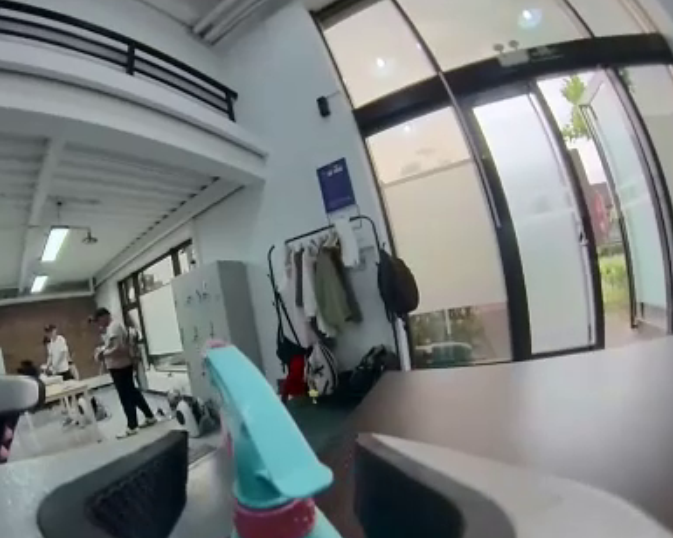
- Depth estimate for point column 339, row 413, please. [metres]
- ~1.854 m
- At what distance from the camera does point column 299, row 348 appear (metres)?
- ~2.252 m
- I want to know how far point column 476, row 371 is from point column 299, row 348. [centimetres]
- ~189.0 cm
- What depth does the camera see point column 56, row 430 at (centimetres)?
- ~202.1 cm
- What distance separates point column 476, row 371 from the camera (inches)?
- ~21.1 in
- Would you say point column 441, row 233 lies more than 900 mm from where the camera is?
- yes
